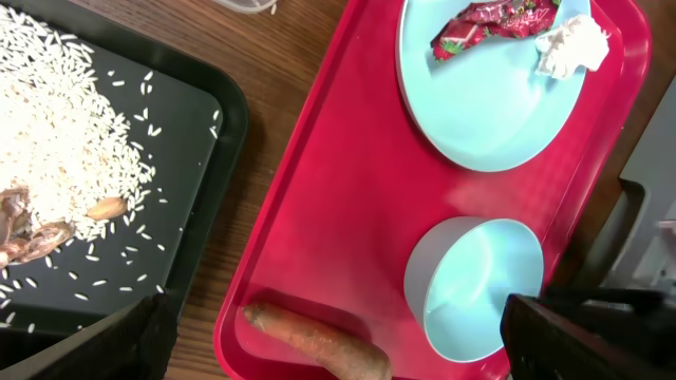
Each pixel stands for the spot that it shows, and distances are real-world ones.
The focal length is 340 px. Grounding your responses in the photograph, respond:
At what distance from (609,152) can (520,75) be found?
16.8 cm

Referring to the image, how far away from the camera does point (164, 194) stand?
20.3 centimetres

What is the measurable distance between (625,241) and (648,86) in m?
0.169

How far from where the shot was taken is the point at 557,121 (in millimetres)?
291

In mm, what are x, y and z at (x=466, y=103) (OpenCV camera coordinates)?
(101, -69, 270)

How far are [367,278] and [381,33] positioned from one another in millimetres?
182

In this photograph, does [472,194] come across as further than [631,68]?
No

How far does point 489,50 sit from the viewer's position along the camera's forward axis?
0.267 metres

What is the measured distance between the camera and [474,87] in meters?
0.270

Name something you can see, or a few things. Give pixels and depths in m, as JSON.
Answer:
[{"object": "carrot", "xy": [316, 338], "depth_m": 0.240}]

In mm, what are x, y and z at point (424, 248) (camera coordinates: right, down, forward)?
(68, 46, 275)

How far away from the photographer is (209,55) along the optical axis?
0.652 feet

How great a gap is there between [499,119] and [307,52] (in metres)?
0.171

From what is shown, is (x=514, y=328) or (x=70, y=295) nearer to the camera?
(x=514, y=328)

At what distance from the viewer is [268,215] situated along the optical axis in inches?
8.74

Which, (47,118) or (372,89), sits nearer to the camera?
(47,118)

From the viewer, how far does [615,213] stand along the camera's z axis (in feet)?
1.251

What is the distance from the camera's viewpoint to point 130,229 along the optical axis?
0.654ft
